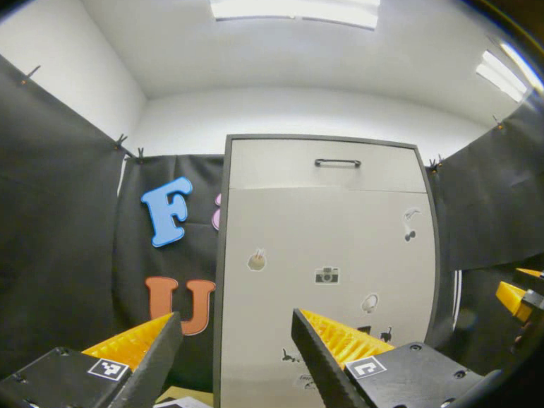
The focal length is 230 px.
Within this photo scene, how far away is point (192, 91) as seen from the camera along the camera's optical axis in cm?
210.0

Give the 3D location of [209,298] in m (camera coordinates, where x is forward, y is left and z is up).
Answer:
(0.829, 0.247, -0.446)

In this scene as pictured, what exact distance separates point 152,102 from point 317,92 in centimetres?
176.6

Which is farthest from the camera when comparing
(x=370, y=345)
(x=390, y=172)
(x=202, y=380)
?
(x=202, y=380)

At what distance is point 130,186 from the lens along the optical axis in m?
0.95

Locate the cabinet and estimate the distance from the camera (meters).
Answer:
[326, 286], 0.402 meters

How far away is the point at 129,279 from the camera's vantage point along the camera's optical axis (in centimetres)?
79.1

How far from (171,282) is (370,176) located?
2.848ft

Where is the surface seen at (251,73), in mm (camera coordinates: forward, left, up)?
(1910, 152, 1494)

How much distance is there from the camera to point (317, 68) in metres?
1.79

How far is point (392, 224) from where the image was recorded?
1.467ft

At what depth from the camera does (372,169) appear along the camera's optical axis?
1.617 ft

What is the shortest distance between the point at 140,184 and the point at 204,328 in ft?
2.74

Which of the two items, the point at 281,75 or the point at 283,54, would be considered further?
the point at 281,75

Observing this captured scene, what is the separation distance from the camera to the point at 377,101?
1.96 metres

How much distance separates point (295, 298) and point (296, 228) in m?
0.15

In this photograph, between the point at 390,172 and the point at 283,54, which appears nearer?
the point at 390,172

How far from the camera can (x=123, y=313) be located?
730 millimetres
